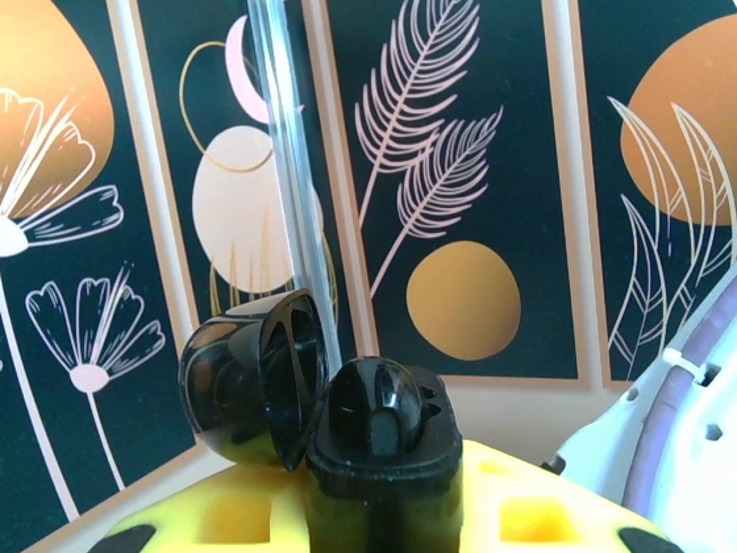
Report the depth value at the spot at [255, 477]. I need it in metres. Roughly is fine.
0.08 m.
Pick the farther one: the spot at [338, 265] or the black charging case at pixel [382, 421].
The spot at [338, 265].
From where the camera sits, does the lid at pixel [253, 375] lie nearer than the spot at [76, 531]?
Yes.
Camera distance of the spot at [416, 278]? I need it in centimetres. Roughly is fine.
80 cm.
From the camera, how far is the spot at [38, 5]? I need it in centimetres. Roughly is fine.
53 cm.
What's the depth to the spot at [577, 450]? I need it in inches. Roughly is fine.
7 in.
